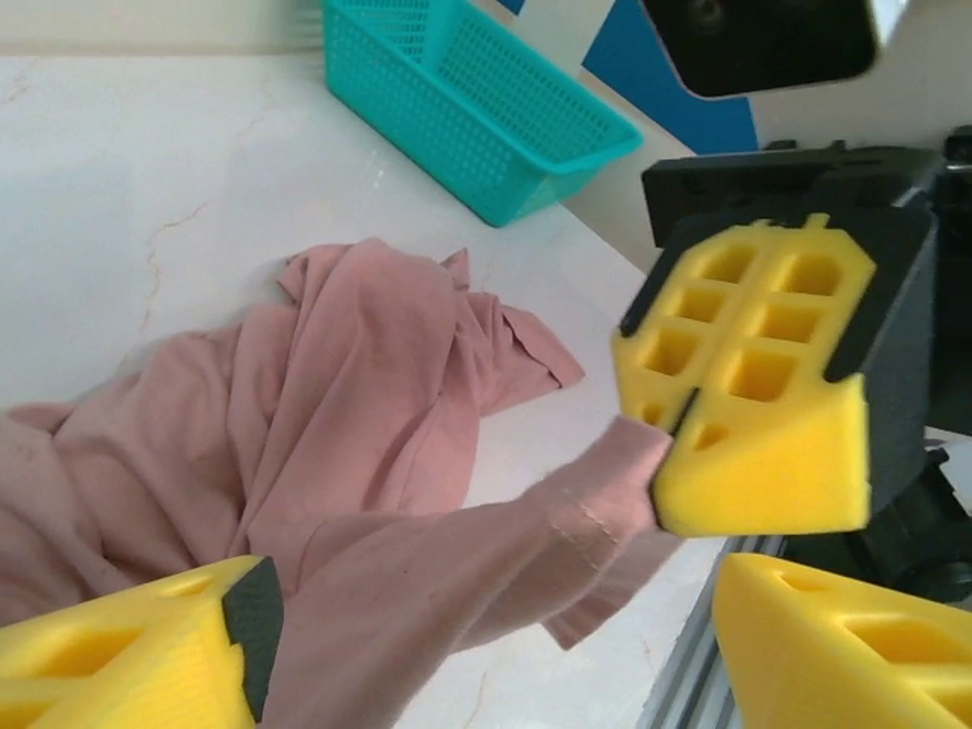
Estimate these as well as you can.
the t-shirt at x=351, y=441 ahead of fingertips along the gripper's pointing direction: 219 millimetres
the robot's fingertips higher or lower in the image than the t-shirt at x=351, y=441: lower
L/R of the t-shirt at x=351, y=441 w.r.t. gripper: left
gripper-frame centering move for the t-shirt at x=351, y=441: left 81 millimetres, down 116 millimetres
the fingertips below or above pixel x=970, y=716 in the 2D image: above
